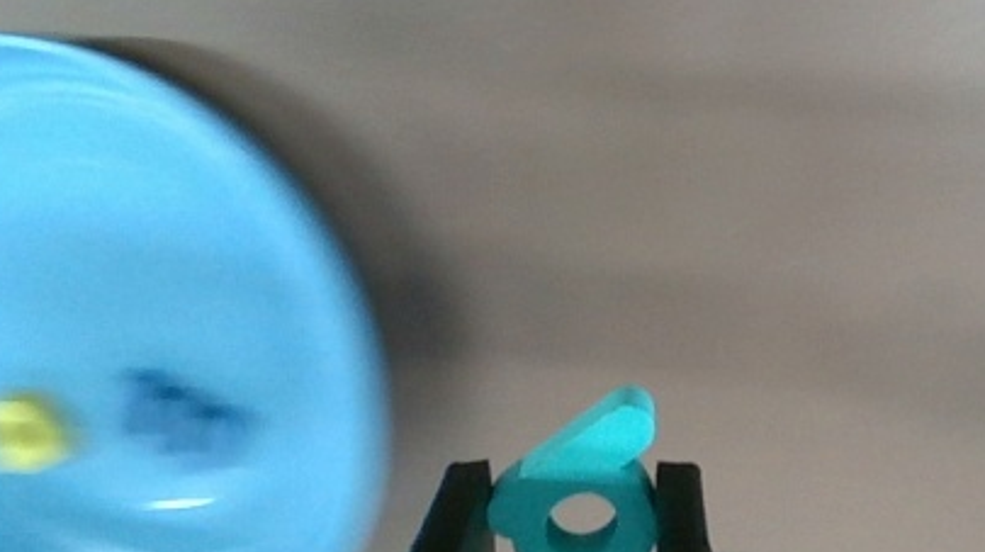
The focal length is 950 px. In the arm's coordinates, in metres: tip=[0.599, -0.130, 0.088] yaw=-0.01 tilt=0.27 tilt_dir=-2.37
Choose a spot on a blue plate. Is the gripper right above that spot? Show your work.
Blue plate: pixel (120, 380)
Spot straight below the gripper: (573, 515)
Error right in the image ≈ -0.169 m
Error up in the image ≈ -0.037 m, ignoring height (the point only appears above the landing spot because of the viewpoint)
Image right, in the arm's axes = (cos(yaw), sin(yaw)) = (cos(-0.01), sin(-0.01)) = (1.000, -0.010)
Image up, in the arm's axes = (-sin(yaw), cos(yaw)) = (0.010, 1.000)
Move = error right * image right + error up * image up = -0.169 * (1.000, -0.010) + (-0.037) * (0.010, 1.000) = (-0.169, -0.035) m
Target = tip + move = (0.599, -0.130) + (-0.169, -0.035) = (0.430, -0.165) m
Length of the move = sqrt((-0.169)^2 + (-0.035)^2) = 0.173 m
Lined up (within 0.02 m)? 0.173 >= 0.02, so no
